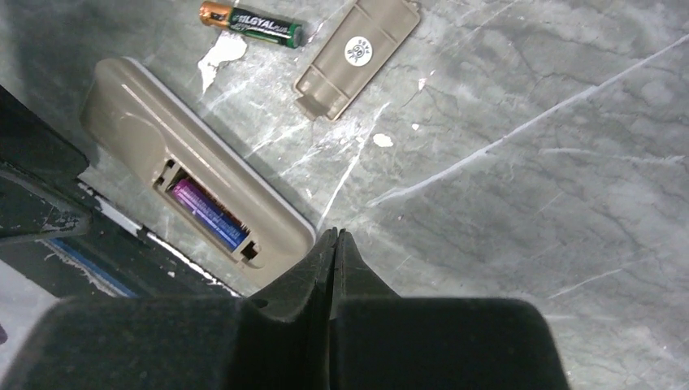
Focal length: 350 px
the flat beige cover at pixel (357, 57) depth estimate = 0.142 m
depth of the loose battery at pixel (252, 26) = 0.141 m
camera range to the remote control at pixel (138, 130) = 0.166 m
closer to viewer the spot at pixel (219, 191) vs the spot at pixel (539, 114) = The spot at pixel (539, 114)
the spot at pixel (456, 46) distance from viewpoint = 0.132 m
